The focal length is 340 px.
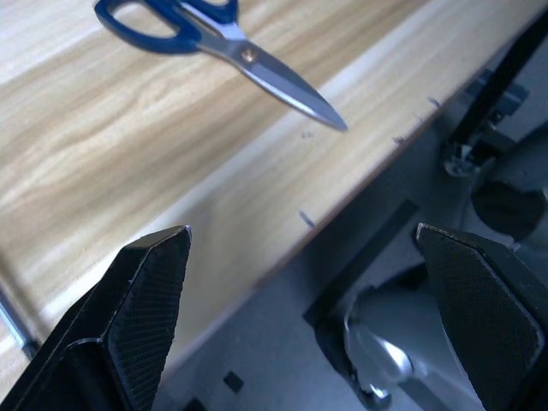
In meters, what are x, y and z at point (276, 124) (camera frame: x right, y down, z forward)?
(0.002, -0.045, 0.185)

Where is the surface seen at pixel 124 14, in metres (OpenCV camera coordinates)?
(-0.099, -0.128, 0.221)

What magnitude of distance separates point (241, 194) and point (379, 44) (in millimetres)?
135

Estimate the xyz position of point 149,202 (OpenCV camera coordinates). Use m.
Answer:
(-0.061, -0.002, 0.166)

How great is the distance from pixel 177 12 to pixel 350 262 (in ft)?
2.368

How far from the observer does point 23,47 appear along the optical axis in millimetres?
214

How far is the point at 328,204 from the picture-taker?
0.544 feet

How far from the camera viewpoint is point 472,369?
75mm

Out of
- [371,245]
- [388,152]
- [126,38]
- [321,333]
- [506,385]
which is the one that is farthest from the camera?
[371,245]

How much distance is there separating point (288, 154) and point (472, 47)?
14.1 cm

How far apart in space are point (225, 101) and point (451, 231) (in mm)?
143

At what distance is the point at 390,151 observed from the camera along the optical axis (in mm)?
179

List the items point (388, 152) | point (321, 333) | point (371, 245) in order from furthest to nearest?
point (371, 245) → point (321, 333) → point (388, 152)

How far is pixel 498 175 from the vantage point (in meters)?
0.443

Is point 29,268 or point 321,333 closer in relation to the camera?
point 29,268

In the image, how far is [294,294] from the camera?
80.2 cm

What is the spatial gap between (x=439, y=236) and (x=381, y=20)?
18.5 cm

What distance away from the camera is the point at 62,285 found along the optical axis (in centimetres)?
14.9

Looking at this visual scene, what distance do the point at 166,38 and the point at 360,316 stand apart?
1.127 ft

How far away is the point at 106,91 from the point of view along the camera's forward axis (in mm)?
197

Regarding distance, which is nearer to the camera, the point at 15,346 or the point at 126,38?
the point at 15,346

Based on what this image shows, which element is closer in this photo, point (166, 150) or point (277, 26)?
point (166, 150)

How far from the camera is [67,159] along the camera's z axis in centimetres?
17.7
